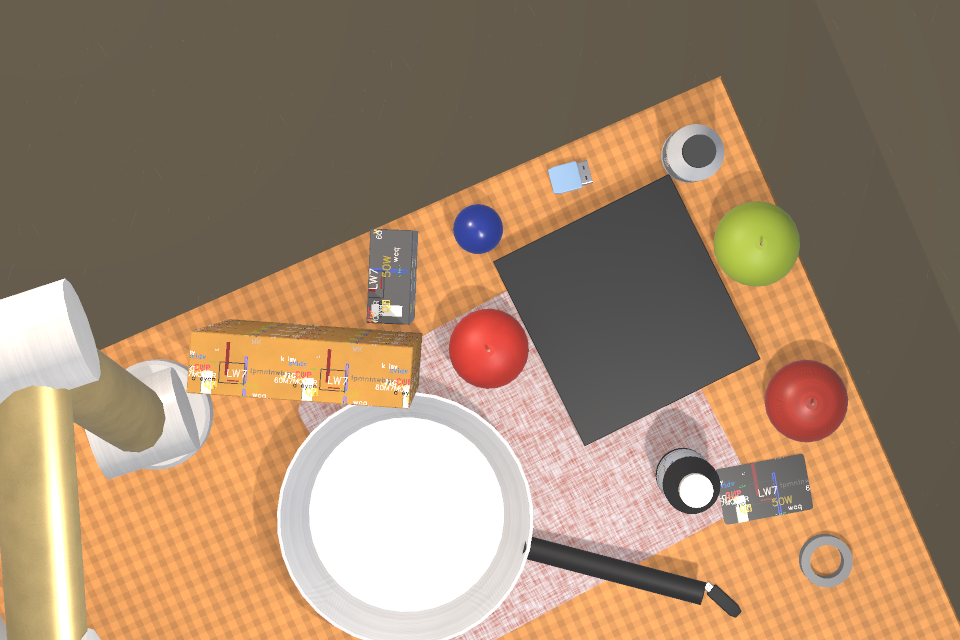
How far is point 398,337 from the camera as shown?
7.089ft

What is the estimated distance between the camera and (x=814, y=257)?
10.581 ft

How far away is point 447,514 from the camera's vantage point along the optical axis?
7.556ft

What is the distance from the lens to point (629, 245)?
227.3 centimetres

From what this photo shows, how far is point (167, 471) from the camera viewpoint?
2.308m

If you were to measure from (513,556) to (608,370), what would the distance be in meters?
0.197

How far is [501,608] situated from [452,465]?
0.145 m

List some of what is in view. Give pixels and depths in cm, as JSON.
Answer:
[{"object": "box", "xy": [305, 363], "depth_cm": 199.5}, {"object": "pan", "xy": [421, 524], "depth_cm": 230.3}]

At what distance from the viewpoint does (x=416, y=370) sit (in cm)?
216.9

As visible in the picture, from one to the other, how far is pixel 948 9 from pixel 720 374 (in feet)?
3.667

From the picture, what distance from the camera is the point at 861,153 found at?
10.566 feet

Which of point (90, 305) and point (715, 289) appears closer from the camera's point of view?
point (715, 289)

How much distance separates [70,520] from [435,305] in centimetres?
59.9

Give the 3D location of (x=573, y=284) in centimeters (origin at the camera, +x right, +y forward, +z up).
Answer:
(8.8, 227.5, 3.3)

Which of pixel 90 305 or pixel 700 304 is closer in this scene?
pixel 700 304

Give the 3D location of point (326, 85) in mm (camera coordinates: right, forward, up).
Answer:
(-204, 3218, 312)

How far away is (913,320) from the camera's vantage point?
3228 millimetres
